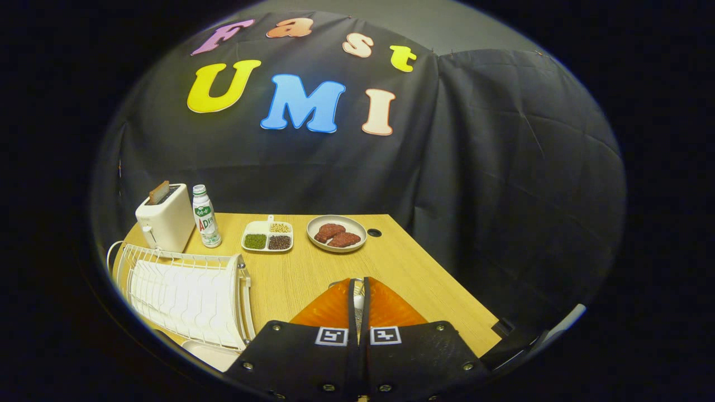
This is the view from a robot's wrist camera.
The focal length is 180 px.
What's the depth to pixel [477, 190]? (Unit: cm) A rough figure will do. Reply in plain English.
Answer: Seen from the camera, pixel [477, 190] lies at a depth of 77 centimetres.
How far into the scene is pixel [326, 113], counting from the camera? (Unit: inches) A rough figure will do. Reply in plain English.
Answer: From where the picture was taken, pixel [326, 113] is about 29 inches away.
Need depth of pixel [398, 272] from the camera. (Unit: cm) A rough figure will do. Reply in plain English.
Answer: Relative to the camera, pixel [398, 272] sits at a depth of 47 centimetres.
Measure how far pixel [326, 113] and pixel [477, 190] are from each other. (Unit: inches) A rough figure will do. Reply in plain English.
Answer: The distance from pixel [326, 113] to pixel [477, 190] is 33 inches.
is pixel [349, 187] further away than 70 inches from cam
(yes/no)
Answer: No.
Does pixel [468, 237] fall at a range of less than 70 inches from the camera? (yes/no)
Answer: Yes.
